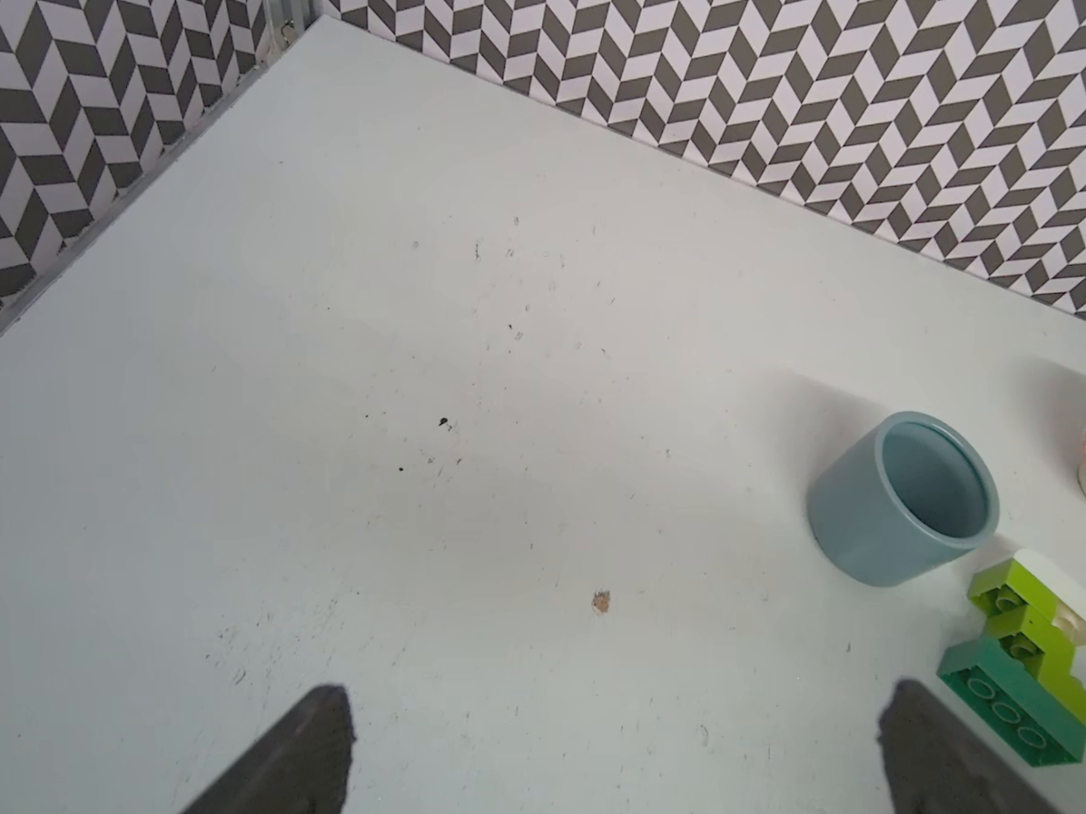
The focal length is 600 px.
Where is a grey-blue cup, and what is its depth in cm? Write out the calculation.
Pixel: (881, 544)
Edges: (833, 562), (973, 449)
Apparent size = √((973 - 833)² + (562 - 449)²) = 180 px
Real size ≈ 10.0 cm
Depth = focal length · real size / apparent size = 600 · 10.0 / 180 = 33.3 cm
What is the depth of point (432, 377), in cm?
36.8
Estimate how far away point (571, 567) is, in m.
0.328
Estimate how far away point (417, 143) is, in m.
0.483
